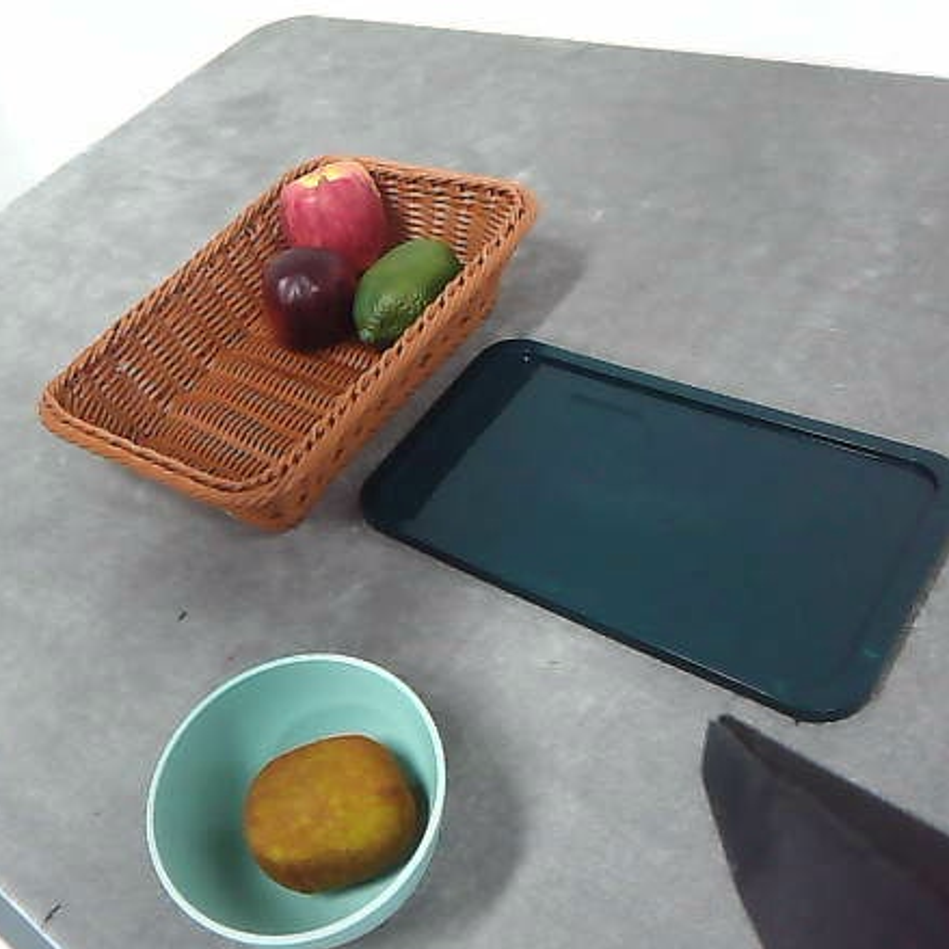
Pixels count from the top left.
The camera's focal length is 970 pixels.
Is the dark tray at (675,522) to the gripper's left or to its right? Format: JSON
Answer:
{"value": "right"}
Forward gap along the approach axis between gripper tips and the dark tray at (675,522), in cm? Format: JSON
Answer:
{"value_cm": 34.6}
